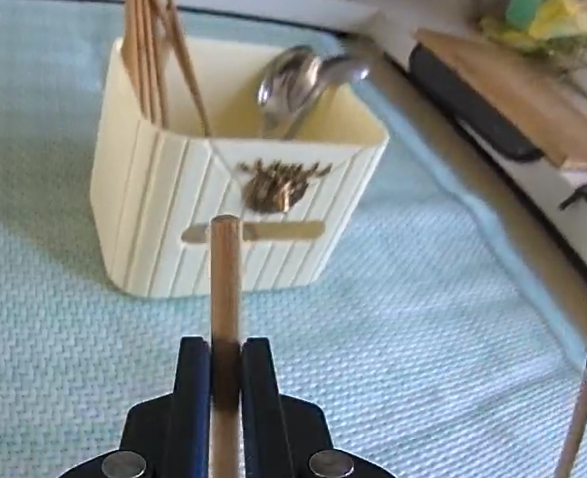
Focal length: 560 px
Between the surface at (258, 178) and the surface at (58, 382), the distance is 15.8 centimeters.
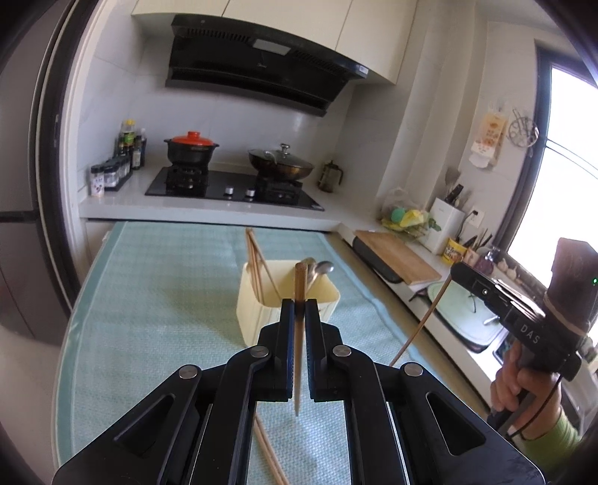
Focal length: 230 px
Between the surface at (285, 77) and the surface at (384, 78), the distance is 49.0 centimeters.
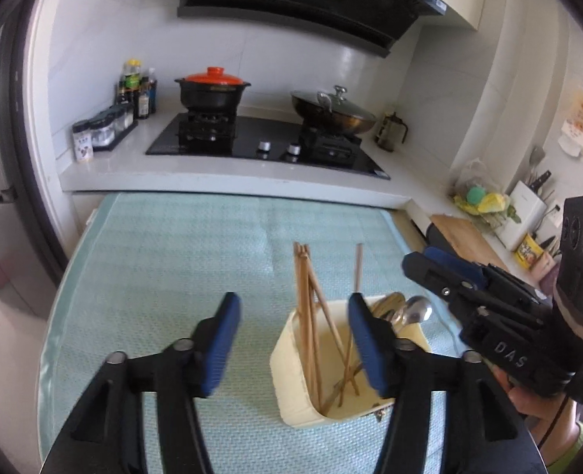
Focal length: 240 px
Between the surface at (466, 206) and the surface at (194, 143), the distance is 93.8 centimeters.
